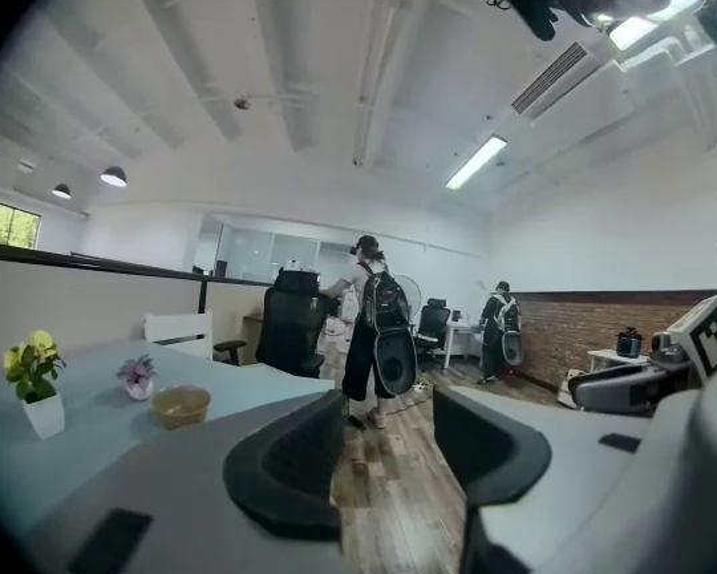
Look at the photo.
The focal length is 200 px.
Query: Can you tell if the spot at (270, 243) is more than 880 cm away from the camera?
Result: No
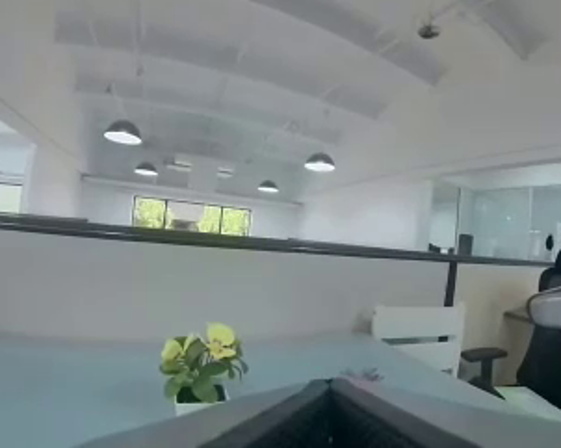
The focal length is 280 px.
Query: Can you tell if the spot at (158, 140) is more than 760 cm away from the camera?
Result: No
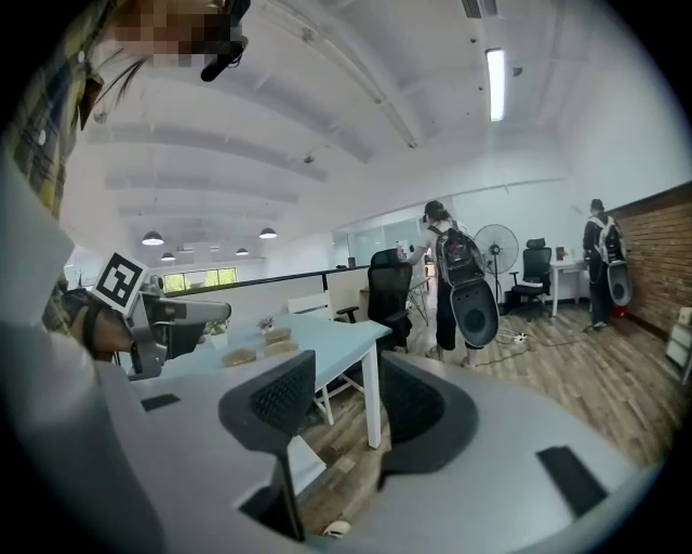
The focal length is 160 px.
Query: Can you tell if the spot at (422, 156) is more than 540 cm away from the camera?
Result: No
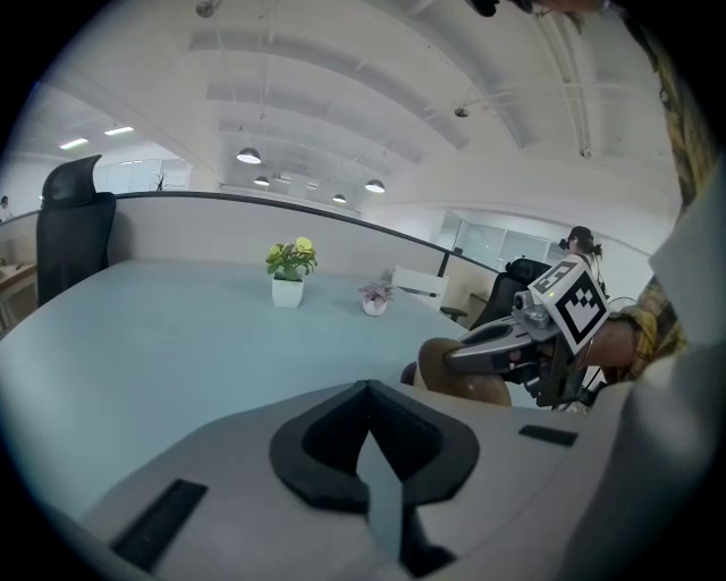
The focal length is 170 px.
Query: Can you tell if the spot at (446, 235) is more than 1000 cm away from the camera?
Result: No
